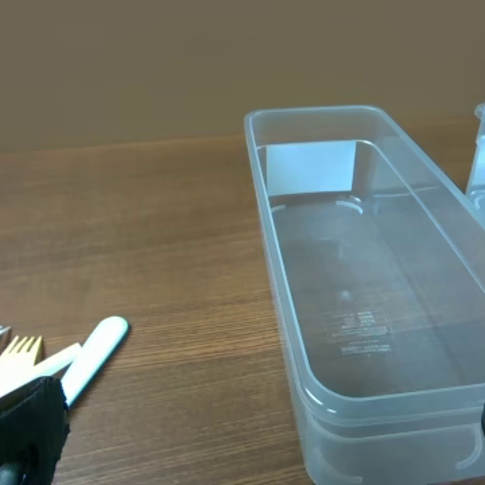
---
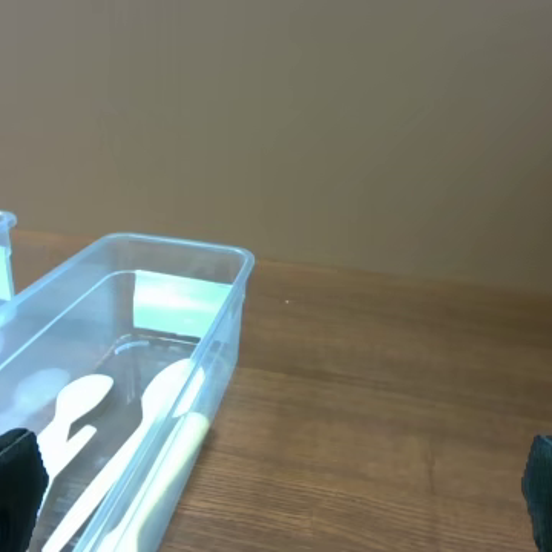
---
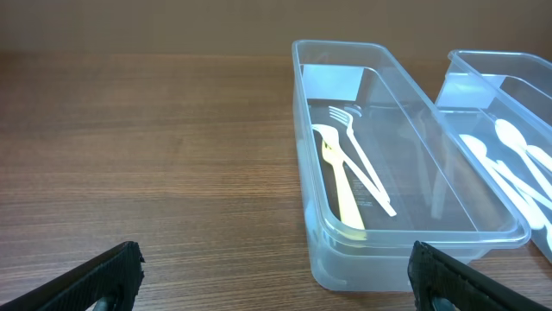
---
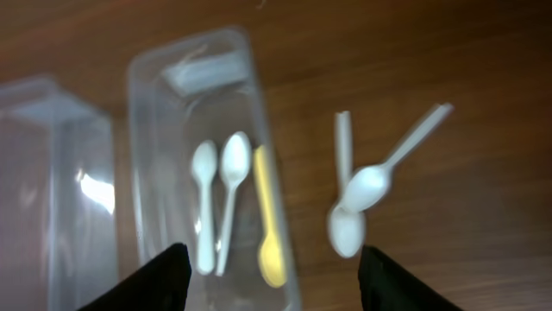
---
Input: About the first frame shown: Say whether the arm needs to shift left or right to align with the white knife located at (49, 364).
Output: left
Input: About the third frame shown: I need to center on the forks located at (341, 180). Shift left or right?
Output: My answer: right.
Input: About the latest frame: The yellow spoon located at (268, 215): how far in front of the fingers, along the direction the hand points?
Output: Looks like 19.2 centimeters.
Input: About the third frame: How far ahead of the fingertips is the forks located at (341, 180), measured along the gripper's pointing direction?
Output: The forks located at (341, 180) is 20.5 centimeters ahead.
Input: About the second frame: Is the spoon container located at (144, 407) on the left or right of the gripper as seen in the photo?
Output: Easy: left.
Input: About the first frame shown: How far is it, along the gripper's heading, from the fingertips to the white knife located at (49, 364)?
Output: 15.4 centimeters.
